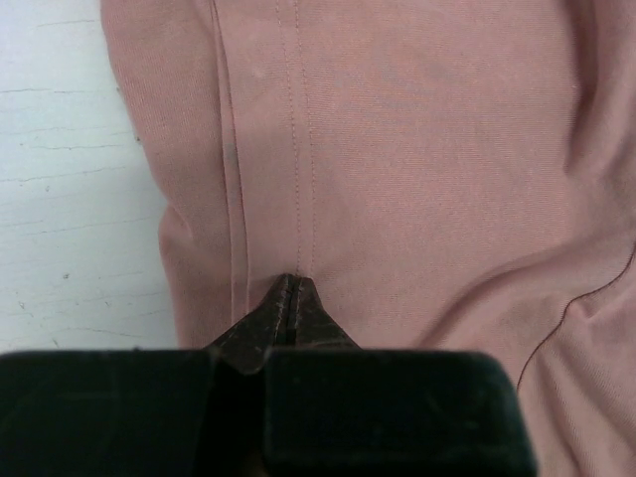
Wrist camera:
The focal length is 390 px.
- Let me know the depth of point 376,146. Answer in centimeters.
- Estimated at 15.7 cm.
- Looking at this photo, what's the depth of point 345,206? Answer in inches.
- Around 6.1 in.
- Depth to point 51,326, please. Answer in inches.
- Depth: 5.9 in.
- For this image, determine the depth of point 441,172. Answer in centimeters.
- I'd say 16.4 cm.
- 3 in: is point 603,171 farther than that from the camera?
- yes
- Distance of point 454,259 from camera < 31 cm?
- yes
